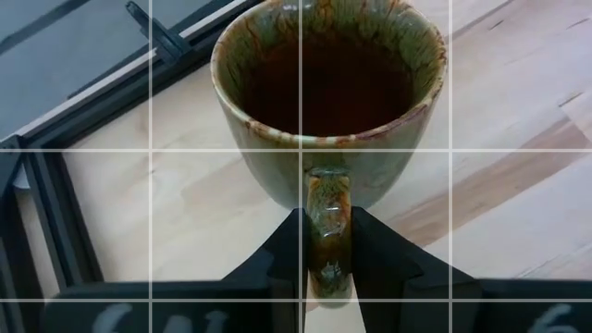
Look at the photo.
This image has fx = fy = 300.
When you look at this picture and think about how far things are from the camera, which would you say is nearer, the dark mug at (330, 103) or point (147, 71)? dark mug at (330, 103)
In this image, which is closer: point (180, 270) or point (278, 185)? point (278, 185)
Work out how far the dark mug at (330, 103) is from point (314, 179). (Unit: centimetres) 7.1
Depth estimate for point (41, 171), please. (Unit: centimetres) 25.3
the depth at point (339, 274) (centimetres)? 9.1
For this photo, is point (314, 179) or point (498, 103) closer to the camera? point (314, 179)
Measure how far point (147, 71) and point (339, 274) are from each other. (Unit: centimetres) 24.8
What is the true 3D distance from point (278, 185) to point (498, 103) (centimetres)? 19.8
